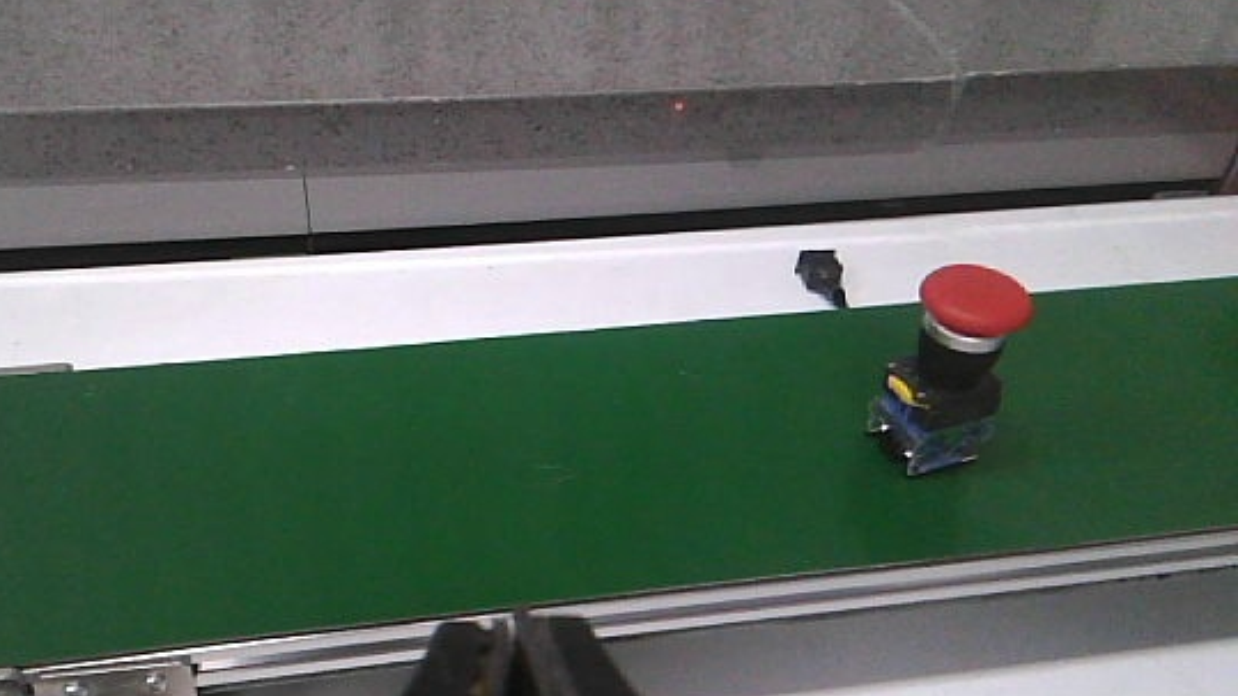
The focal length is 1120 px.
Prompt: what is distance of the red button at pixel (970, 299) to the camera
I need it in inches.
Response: I'd estimate 15.5 inches.

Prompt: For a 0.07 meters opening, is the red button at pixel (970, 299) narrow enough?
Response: yes

